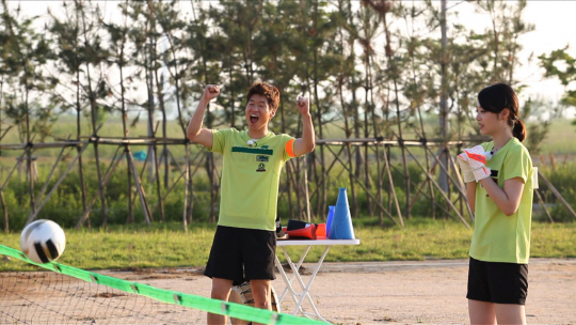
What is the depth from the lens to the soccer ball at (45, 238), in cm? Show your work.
Edges: (19, 241), (66, 241)
Real size across the line of sight ≈ 28.5 cm
Size in pixels = 66 - 19 = 47 px
Focal length ≈ 1720 px
Distance = focal length × real size / size in pixels = 1720 × 28.5 / 47 = 1043.0 cm
